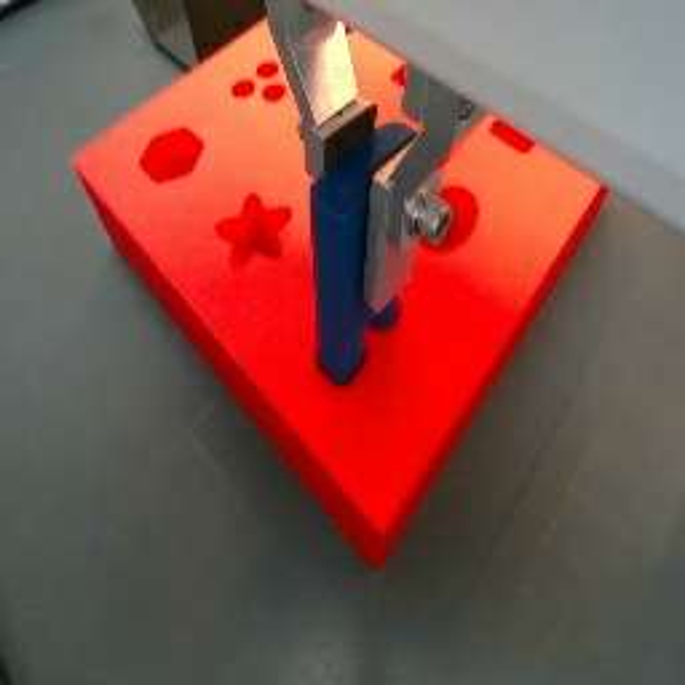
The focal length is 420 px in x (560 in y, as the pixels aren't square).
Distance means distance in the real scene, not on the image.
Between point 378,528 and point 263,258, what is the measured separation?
106mm

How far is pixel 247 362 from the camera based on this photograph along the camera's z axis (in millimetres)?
174

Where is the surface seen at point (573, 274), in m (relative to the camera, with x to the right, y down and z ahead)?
(0.144, -0.032, 0.250)

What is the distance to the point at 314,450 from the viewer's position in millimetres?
157

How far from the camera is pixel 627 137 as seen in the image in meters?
0.056

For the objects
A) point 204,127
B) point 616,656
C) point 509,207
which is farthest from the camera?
point 204,127

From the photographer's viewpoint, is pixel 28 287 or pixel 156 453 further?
pixel 28 287

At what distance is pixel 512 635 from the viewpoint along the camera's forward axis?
0.172 m

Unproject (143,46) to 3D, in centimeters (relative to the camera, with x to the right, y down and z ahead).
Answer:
(-17.4, -20.4, 37.8)

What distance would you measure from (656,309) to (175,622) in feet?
0.918

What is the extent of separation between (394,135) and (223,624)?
161mm

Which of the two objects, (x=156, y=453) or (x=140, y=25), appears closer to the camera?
(x=156, y=453)

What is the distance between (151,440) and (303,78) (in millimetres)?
161

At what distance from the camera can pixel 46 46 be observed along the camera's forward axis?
0.384 m

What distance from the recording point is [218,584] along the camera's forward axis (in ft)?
0.604

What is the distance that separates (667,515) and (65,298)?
1.098ft

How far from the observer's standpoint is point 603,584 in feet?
0.585

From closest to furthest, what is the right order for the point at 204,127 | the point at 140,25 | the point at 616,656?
the point at 616,656 → the point at 204,127 → the point at 140,25

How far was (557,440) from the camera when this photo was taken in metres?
0.207

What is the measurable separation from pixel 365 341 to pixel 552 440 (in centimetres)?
10.7

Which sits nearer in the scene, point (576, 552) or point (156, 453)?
point (576, 552)

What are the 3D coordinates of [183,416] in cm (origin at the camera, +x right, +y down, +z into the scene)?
(-7.9, 2.8, 21.9)

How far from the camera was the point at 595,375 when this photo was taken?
0.221m
